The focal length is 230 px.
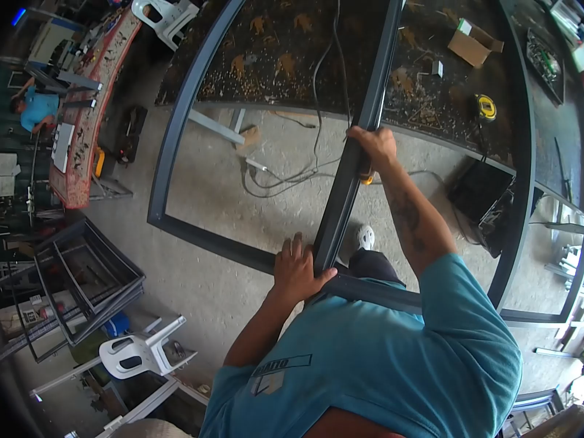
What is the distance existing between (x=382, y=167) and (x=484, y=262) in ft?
4.28

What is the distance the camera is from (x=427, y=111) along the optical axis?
1.463ft

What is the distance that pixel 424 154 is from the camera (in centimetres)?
107.8

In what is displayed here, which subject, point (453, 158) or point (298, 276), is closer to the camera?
point (298, 276)

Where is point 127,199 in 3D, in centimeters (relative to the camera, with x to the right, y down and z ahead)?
(-153.9, -17.4, 168.9)

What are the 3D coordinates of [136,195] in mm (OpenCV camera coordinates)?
(-1397, -202, 1664)

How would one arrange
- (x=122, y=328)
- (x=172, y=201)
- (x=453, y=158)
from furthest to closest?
(x=122, y=328)
(x=172, y=201)
(x=453, y=158)

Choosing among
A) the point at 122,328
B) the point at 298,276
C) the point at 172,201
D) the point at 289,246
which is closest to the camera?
the point at 298,276

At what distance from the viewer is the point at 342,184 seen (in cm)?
45.7

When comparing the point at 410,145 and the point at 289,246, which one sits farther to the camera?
the point at 410,145

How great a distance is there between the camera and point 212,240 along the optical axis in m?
0.57

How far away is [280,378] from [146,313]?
7.874 ft

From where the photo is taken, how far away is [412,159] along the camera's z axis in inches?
43.82

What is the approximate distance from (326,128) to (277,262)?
3.372 feet

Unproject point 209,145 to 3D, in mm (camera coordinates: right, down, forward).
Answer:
(-594, -518, 1466)

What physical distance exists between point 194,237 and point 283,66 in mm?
542

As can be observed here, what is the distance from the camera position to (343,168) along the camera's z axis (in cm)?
46.9

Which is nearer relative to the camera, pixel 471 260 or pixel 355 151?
pixel 355 151

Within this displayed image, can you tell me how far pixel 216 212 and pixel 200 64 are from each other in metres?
1.06

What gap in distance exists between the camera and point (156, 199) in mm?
600

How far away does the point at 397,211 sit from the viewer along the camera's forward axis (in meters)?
0.36

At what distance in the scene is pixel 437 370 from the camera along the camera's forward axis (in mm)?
142

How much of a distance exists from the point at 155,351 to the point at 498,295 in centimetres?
200.0
